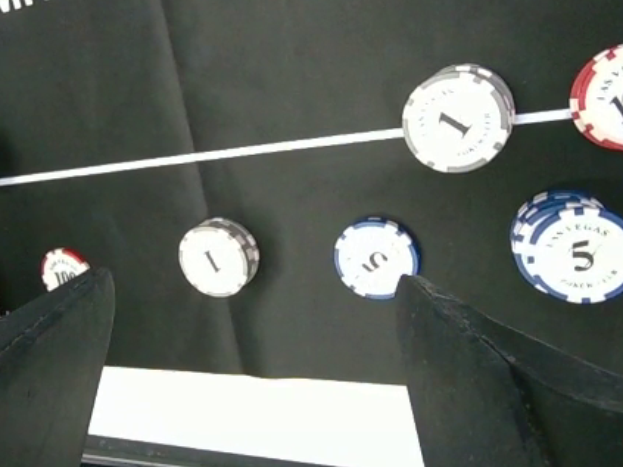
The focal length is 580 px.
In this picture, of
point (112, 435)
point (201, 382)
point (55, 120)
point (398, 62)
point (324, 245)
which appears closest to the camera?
point (398, 62)

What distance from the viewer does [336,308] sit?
30.1 centimetres

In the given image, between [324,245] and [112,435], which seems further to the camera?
[112,435]

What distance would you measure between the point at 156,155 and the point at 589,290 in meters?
0.211

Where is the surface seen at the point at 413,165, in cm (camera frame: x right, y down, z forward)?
(4.5, -3.0, 26.1)

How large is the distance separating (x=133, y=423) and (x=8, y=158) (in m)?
0.191

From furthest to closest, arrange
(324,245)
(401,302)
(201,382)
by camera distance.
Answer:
(201,382) > (324,245) > (401,302)

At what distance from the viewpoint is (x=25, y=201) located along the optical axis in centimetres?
34.4

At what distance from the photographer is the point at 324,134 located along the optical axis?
10.58 inches

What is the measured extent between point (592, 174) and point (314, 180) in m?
0.118

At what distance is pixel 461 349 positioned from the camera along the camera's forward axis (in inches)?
4.03

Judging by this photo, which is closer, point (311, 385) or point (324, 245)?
point (324, 245)

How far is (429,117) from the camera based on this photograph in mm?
231

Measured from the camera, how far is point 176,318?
0.339 meters

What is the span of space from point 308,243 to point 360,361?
0.069 m

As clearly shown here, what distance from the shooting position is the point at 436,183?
26.1cm

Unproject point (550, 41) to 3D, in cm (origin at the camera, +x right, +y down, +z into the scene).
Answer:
(9.2, -7.4, 22.7)

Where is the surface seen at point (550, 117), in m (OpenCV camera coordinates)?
(0.095, -0.047, 0.237)

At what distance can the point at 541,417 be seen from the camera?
0.076m

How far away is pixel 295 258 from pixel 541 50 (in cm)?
14.6

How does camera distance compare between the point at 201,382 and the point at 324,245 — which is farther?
the point at 201,382

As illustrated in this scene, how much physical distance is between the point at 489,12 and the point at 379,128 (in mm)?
64

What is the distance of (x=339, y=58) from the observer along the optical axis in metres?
0.254
